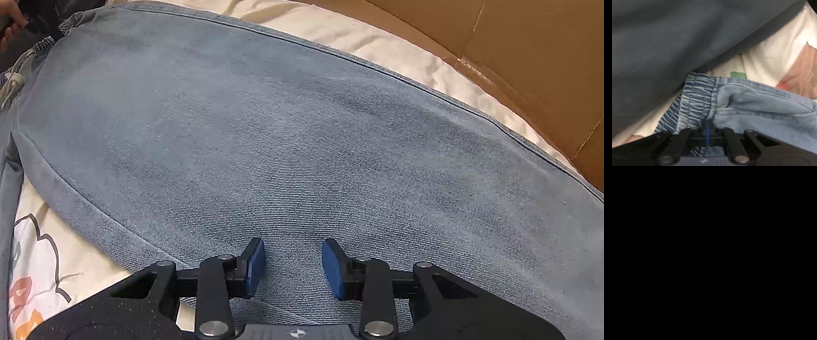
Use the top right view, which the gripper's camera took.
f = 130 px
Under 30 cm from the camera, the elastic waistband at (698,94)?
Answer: Yes.
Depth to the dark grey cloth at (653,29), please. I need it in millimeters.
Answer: About 96 mm.
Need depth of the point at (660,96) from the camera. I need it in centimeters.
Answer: Roughly 15.0 cm from the viewpoint.
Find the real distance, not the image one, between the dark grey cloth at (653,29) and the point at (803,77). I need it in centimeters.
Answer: About 21.9 cm, straight-line.
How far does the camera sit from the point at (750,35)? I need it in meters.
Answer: 0.147 m from the camera.
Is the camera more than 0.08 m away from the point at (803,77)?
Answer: Yes.
